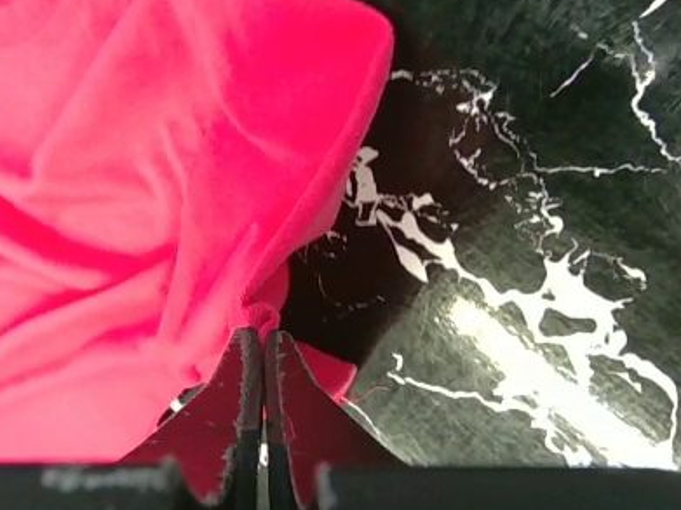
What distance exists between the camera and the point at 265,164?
23.9 centimetres

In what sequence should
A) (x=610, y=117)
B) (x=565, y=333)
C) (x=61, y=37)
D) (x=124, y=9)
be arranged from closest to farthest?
(x=610, y=117) → (x=565, y=333) → (x=124, y=9) → (x=61, y=37)

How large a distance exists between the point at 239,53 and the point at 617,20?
0.117m

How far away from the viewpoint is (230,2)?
227 mm

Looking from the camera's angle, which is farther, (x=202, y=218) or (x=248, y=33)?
(x=202, y=218)

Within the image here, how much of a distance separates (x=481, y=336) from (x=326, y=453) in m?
0.172

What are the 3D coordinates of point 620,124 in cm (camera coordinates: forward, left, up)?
(21.1, -8.3, 3.9)

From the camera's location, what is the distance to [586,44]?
0.209 m

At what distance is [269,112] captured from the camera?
236mm

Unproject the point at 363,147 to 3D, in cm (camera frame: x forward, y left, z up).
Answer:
(24.7, -0.8, 3.9)

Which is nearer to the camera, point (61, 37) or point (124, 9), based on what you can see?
point (124, 9)

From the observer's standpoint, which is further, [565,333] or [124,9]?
[124,9]

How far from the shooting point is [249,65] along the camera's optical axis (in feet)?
0.766

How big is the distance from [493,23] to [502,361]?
0.372ft

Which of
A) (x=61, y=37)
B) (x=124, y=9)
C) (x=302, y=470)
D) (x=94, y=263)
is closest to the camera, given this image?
(x=302, y=470)

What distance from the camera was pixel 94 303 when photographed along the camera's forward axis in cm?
31.1

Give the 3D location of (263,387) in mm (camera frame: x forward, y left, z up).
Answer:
(111, 13, -22)

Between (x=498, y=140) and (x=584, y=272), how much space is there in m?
0.050

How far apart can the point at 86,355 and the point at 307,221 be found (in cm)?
16.0

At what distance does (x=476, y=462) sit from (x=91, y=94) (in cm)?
21.0

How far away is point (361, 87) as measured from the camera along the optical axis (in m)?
0.223

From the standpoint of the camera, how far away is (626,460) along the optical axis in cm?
23.7

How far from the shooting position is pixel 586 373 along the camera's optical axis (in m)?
0.235
